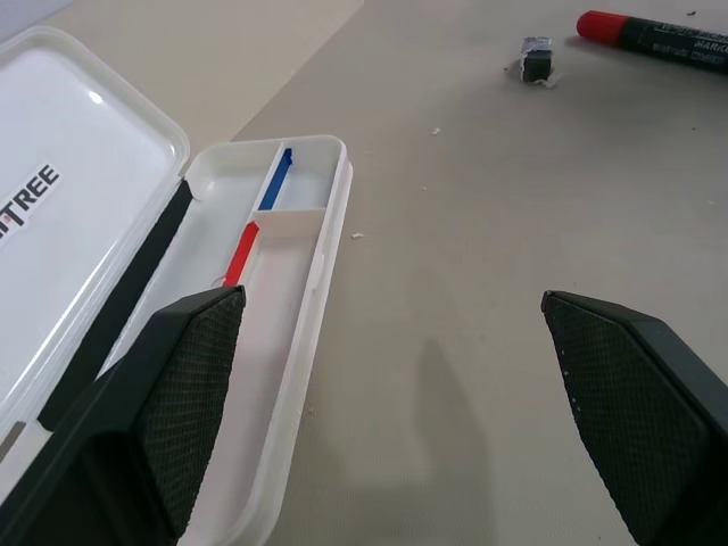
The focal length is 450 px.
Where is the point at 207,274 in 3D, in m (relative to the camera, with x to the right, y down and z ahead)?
(-0.069, 0.000, 0.199)

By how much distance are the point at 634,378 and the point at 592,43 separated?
0.283m

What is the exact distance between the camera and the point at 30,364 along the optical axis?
0.154 m

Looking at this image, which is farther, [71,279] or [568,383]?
[71,279]

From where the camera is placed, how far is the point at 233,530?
0.366 feet

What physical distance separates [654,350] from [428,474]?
0.078m

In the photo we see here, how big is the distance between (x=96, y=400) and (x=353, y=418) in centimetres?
9.4

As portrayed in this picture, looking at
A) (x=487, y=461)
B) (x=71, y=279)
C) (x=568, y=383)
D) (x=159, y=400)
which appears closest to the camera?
(x=159, y=400)

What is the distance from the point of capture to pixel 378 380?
0.150 meters

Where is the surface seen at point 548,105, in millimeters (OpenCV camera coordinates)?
(105, -96, 251)

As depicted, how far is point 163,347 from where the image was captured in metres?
0.067

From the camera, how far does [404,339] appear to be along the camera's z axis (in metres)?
0.160

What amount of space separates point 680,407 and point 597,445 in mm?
22

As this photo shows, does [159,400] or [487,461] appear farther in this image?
[487,461]

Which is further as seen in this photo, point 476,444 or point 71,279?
point 71,279

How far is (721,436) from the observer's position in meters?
0.056

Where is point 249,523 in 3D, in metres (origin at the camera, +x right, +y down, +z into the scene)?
(-0.028, 0.063, 0.112)

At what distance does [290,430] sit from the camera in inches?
5.13

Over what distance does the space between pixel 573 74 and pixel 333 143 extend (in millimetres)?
156

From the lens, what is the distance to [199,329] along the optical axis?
0.250 ft

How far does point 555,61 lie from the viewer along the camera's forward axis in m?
0.272

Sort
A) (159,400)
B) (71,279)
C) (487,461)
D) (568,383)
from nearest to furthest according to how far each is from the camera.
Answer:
1. (159,400)
2. (568,383)
3. (487,461)
4. (71,279)

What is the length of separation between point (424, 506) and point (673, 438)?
3.02 inches
